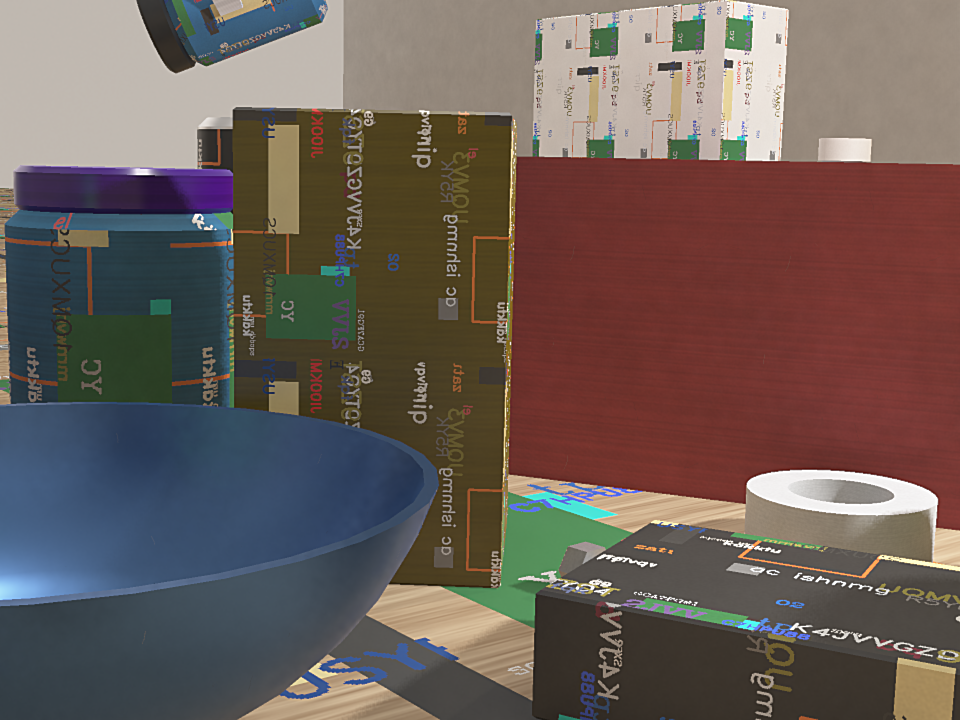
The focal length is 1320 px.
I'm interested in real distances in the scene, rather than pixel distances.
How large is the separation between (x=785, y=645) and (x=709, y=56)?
58.7 cm

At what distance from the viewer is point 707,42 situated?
78.4 centimetres

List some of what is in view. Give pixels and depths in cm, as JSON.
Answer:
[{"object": "box", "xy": [386, 299], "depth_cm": 35.6}]

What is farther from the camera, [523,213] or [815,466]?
[523,213]

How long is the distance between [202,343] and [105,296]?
3.6 centimetres

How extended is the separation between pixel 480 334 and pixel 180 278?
0.428 feet

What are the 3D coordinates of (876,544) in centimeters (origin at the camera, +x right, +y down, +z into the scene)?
(11.5, 5.3, 38.2)

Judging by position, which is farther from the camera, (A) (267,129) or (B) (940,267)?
(B) (940,267)

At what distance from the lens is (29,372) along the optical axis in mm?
442

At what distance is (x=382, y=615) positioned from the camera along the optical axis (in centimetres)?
34.3

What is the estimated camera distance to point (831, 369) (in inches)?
17.65

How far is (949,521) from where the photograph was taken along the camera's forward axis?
43.8cm

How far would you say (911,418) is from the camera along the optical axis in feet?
1.441

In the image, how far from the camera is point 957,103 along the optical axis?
11.018 ft

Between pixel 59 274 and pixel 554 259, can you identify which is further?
pixel 554 259

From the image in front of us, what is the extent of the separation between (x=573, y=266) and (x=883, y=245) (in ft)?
0.359

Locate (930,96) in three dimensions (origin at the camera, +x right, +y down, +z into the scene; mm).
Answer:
(1167, -682, 3418)

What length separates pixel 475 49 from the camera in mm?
4911
